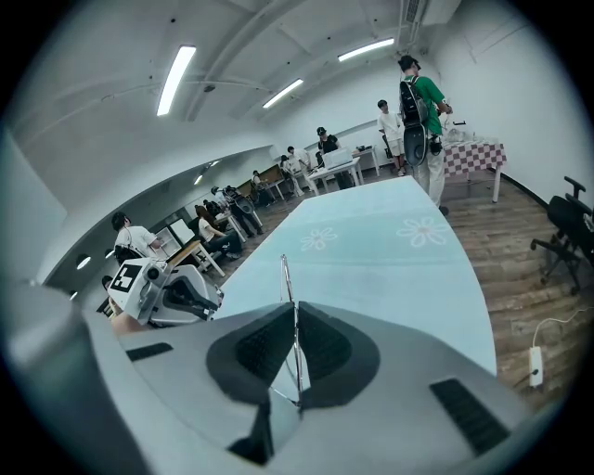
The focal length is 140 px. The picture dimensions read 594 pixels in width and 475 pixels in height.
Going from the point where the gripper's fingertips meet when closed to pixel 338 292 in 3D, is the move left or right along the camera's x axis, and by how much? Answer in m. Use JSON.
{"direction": "right", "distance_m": 0.105}

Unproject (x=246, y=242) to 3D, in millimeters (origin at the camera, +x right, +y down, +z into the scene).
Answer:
(-1160, 174, 3154)

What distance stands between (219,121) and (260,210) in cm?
325.4

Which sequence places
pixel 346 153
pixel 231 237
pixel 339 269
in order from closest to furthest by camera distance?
pixel 339 269, pixel 346 153, pixel 231 237

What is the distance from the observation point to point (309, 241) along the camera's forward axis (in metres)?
0.546

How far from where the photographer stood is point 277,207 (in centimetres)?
455.4

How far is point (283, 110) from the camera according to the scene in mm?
3556

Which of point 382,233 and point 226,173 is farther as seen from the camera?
point 226,173

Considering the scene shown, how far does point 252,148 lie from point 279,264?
4.531 meters

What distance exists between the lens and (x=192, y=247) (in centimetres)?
178.5

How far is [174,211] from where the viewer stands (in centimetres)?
399.3

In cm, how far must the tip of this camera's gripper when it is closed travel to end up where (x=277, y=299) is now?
28.8

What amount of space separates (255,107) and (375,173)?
155.20 inches

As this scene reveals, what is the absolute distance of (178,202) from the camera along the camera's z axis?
4057mm

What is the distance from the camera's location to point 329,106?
9.768ft

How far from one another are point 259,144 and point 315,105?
6.802ft

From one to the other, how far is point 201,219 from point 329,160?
2.474 meters

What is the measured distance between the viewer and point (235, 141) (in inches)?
133.99

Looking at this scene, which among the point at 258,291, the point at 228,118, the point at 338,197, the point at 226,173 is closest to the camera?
the point at 258,291

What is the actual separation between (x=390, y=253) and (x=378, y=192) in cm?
46.9

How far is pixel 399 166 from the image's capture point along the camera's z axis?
263.5 cm

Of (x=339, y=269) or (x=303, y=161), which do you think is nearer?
(x=339, y=269)

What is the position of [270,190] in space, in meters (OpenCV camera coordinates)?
(-0.947, -1.645, 4.987)

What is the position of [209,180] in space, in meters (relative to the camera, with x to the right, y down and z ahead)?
(-3.314, -2.090, 4.645)

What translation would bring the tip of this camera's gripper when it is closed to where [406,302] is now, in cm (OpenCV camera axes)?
(21.7, 7.7, 10.5)

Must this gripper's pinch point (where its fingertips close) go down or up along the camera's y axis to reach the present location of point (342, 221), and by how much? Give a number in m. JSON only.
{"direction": "up", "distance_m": 0.112}

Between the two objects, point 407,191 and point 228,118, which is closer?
point 407,191
